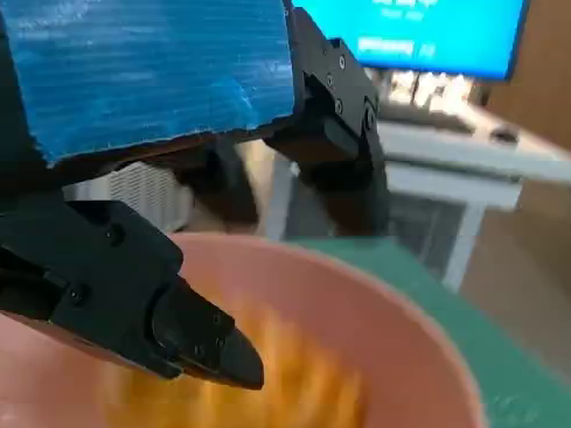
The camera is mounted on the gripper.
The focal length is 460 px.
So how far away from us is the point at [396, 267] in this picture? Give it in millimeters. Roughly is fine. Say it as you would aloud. four hundred sixty-five millimetres
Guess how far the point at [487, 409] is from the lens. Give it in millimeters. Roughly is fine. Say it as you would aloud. two hundred eighty-seven millimetres
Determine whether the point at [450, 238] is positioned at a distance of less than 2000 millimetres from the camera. yes
